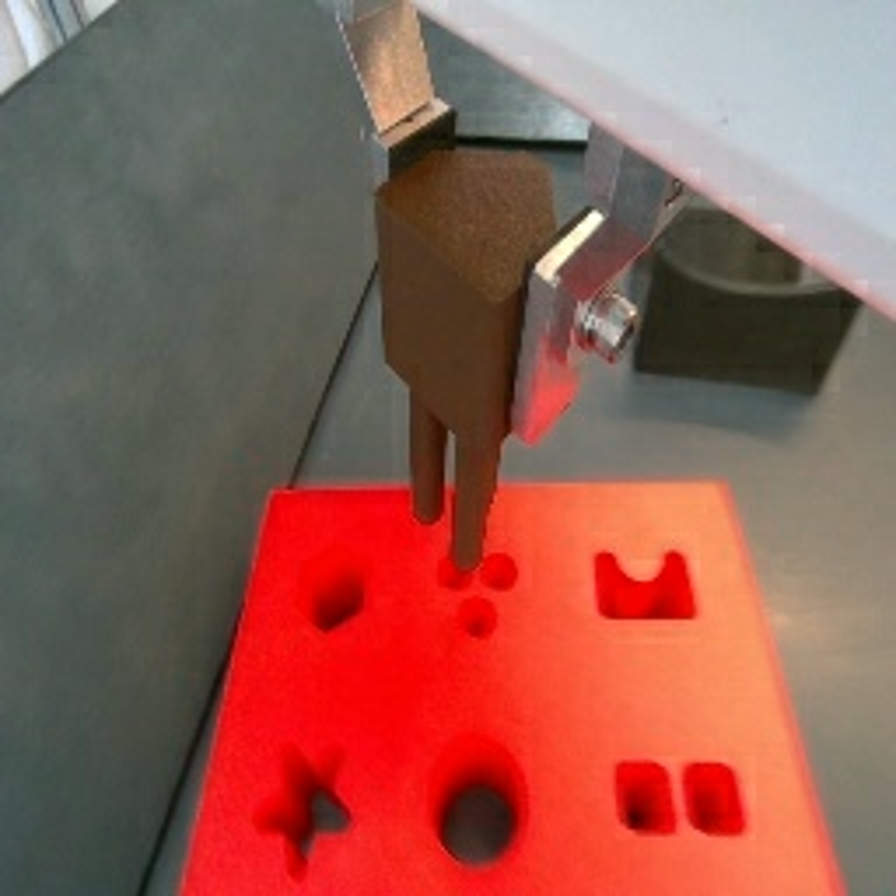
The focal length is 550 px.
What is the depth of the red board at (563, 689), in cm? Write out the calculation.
Physical span ≈ 22.9 cm
Edges: (229, 689), (782, 689)
Apparent span = 782 - 229 = 553 px
Depth = focal length * physical span / apparent span = 550 * 22.9 / 553 = 22.8 cm
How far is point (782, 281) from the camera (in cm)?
40.4
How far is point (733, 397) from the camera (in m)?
0.36
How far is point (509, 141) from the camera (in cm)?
54.1
